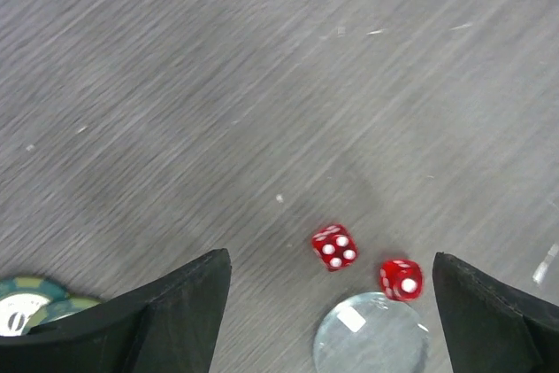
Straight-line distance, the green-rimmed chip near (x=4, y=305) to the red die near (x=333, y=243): 14.4 centimeters.
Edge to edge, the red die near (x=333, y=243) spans 1.8 centimeters.
